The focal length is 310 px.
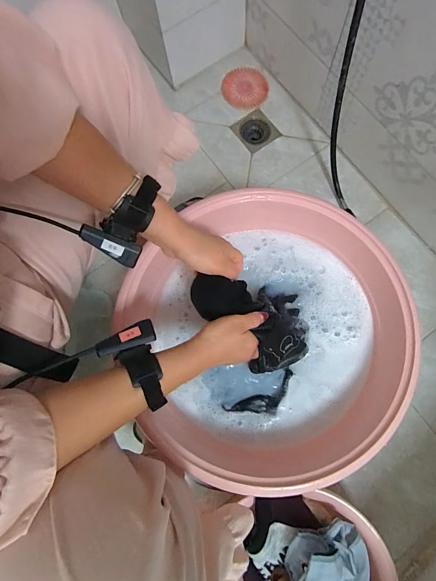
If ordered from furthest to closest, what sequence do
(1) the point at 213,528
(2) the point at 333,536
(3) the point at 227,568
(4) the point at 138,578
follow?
(2) the point at 333,536
(1) the point at 213,528
(3) the point at 227,568
(4) the point at 138,578

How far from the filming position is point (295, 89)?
34.52 inches

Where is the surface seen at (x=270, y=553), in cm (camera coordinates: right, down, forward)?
(9.0, 44.6, 48.7)

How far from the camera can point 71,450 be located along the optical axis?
0.995 feet

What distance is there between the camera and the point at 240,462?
45.2 centimetres

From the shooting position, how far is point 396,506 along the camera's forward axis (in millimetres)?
628

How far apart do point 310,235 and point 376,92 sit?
1.174ft

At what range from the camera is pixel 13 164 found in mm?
311

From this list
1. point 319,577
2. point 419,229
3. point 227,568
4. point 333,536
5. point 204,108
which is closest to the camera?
point 227,568

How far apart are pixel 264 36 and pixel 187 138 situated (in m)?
0.574

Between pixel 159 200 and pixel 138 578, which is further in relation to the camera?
pixel 159 200

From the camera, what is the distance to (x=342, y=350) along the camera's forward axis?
54.6cm

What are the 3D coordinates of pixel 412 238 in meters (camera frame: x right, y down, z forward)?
(0.501, -0.130, 0.770)

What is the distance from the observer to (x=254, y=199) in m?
0.536

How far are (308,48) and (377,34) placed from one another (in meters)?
0.215

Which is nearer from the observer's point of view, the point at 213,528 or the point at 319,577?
the point at 213,528

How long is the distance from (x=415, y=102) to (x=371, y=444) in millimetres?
626

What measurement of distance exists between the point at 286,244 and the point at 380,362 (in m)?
0.306

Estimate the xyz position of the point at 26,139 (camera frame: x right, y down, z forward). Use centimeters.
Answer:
(-16.6, -13.0, 29.5)

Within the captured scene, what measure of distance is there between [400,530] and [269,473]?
18.09 inches

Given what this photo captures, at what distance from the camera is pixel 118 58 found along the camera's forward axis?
35.6cm

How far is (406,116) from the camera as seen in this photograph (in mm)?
627
